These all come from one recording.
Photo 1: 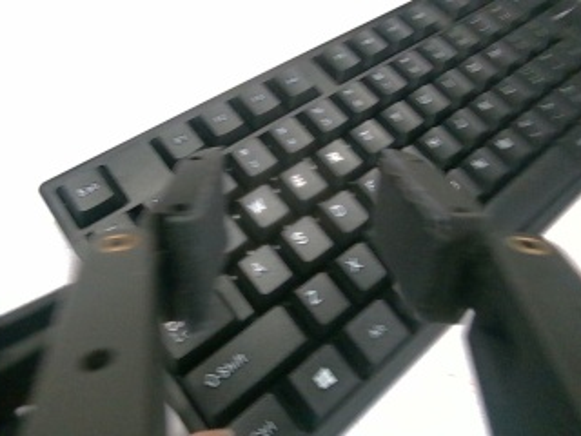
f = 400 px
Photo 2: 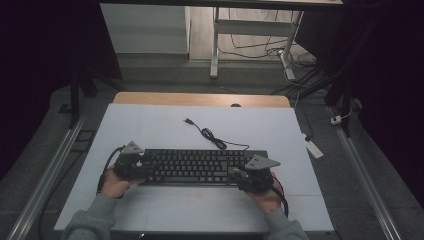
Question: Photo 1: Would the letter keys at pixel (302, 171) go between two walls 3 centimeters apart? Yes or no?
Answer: Yes.

